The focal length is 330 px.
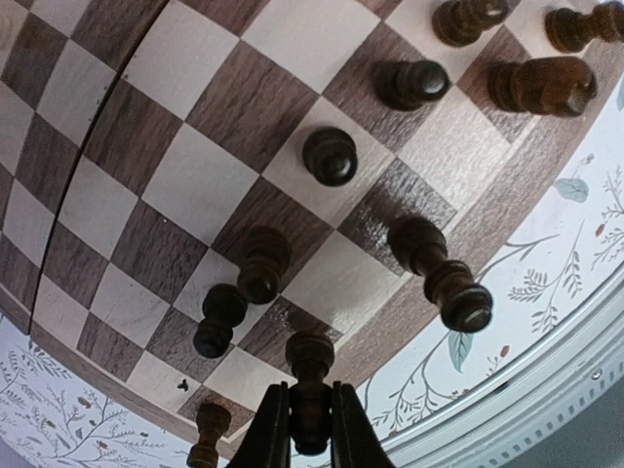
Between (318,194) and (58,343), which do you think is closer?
(318,194)

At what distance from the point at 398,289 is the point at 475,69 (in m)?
0.080

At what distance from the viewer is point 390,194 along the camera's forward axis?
10.3 centimetres

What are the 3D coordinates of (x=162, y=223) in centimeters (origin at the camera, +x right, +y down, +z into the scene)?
(-5.0, -0.2, 10.6)

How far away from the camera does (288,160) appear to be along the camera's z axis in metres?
0.099

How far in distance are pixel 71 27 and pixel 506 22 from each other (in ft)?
0.490

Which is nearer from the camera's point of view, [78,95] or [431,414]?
[78,95]

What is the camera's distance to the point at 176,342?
0.123 meters

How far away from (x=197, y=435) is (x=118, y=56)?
6.92 inches

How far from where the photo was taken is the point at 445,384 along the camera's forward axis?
16.5cm

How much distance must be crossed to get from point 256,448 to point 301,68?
0.326 ft

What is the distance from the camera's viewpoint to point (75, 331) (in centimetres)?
12.3

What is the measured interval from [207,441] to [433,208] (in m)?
0.132

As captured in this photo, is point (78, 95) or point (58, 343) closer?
point (78, 95)

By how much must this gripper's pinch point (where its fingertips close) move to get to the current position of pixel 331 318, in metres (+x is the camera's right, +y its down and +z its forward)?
(0.008, -0.019, 0.025)

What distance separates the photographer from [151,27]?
84 mm

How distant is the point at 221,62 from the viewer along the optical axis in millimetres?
89

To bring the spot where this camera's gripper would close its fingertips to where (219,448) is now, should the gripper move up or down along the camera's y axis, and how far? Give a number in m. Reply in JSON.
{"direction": "down", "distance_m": 0.068}

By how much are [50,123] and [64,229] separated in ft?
0.136

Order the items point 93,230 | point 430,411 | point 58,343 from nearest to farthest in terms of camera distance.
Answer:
1. point 93,230
2. point 58,343
3. point 430,411

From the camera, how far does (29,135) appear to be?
9.3 cm

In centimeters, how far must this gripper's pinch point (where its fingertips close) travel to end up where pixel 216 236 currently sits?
6.0

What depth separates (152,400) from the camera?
0.137 m

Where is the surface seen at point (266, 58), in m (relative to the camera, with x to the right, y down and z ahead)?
(-0.013, -0.050, 0.089)

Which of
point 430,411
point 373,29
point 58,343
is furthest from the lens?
point 430,411

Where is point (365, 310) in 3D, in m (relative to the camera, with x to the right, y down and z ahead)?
(0.020, 0.030, 0.118)

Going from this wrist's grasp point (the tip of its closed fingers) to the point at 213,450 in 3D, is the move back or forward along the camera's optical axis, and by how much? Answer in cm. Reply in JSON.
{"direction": "forward", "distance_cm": 2.2}
